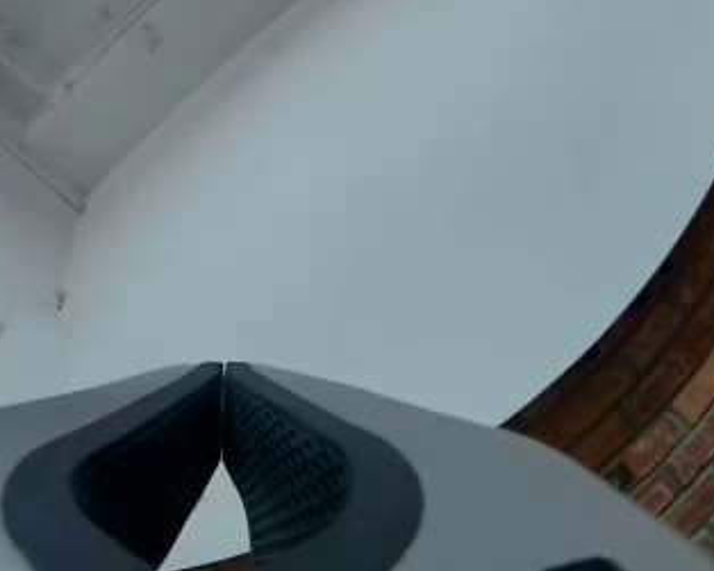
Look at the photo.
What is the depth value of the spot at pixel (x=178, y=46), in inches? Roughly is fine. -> roughly 45in
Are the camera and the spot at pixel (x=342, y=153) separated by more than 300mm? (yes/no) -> yes
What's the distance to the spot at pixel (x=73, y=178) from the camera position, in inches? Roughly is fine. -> roughly 50in
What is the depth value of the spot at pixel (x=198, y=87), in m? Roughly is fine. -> roughly 1.31m
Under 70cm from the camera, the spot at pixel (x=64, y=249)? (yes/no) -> no
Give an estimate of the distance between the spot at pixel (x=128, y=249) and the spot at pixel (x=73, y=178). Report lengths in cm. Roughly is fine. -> roughly 85cm
